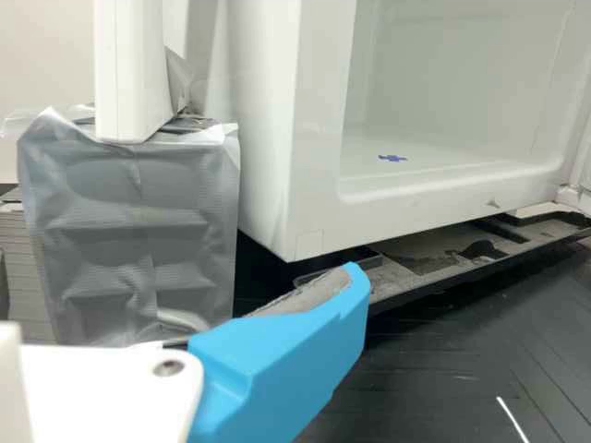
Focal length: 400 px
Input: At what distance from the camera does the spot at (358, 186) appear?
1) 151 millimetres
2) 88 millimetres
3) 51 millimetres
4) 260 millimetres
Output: 4
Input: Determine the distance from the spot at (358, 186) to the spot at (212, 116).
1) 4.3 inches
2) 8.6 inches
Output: 1
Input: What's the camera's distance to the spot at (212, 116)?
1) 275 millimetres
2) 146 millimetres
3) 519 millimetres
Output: 1
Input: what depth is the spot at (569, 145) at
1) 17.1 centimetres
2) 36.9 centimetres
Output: 2
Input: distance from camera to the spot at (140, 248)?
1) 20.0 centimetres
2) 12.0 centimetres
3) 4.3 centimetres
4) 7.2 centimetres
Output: 1
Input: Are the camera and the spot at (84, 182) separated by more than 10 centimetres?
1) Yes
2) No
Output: 1
